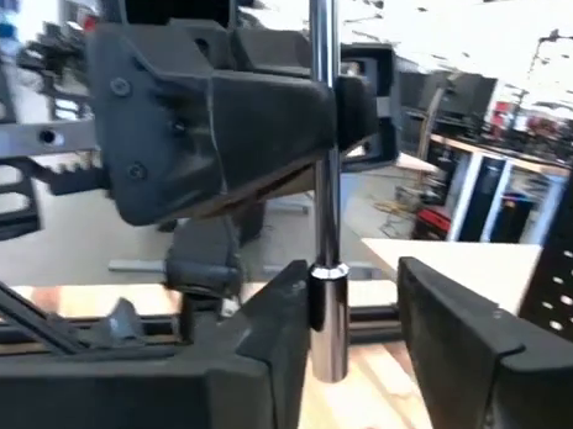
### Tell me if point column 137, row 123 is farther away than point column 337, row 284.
yes

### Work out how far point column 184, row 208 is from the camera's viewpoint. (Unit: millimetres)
The camera is 116mm from point column 184, row 208.

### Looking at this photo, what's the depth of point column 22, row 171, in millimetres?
127mm.

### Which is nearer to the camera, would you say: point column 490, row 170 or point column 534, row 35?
Point column 490, row 170 sits closer.

